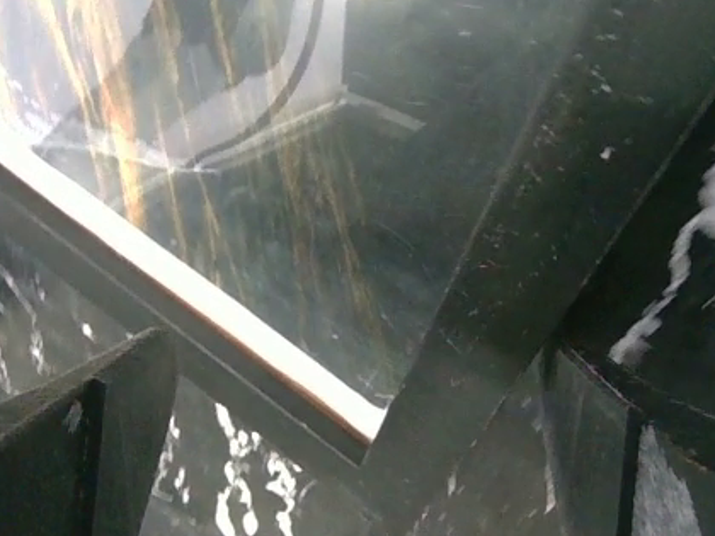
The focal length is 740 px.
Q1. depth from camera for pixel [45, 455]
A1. 9.4 cm

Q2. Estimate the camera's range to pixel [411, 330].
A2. 18.1 cm

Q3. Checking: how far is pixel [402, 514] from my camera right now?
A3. 22.5 cm

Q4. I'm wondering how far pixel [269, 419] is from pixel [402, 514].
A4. 5.3 cm

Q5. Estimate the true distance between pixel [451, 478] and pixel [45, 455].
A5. 13.1 cm

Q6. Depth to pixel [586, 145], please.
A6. 12.6 cm

